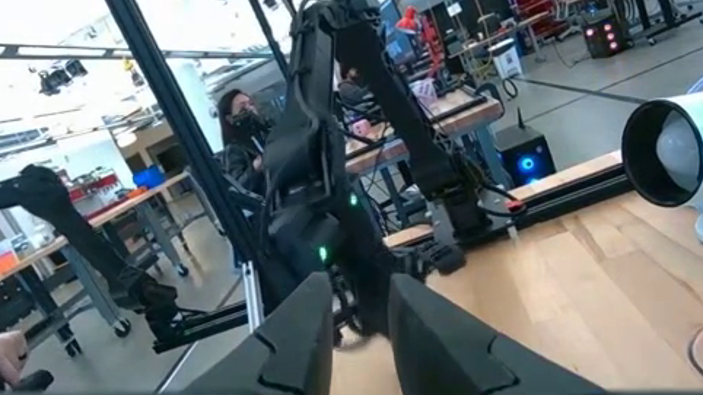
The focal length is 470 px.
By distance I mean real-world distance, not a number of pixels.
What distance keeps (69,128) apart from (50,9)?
1.151 metres

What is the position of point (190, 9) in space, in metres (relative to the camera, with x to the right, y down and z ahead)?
(-1.651, -1.920, 4.797)

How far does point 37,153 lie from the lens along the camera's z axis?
454.3 cm

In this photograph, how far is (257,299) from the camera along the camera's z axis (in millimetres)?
771

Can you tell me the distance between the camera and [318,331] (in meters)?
0.075

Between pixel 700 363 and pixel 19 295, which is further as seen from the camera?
pixel 19 295

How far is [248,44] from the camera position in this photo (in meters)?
5.125

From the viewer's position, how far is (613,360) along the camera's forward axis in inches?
16.34

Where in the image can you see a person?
(245, 120)

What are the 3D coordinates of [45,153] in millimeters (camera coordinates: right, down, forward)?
(-3080, -443, 4584)

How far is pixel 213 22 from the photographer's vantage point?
4918 mm

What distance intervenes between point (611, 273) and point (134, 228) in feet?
15.341

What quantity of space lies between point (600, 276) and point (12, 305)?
396.1 centimetres

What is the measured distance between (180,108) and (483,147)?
5.083ft

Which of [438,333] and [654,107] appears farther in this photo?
[654,107]

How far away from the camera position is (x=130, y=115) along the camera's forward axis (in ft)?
16.957

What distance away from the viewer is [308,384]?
0.200 ft

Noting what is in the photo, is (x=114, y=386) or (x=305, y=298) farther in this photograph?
(x=114, y=386)
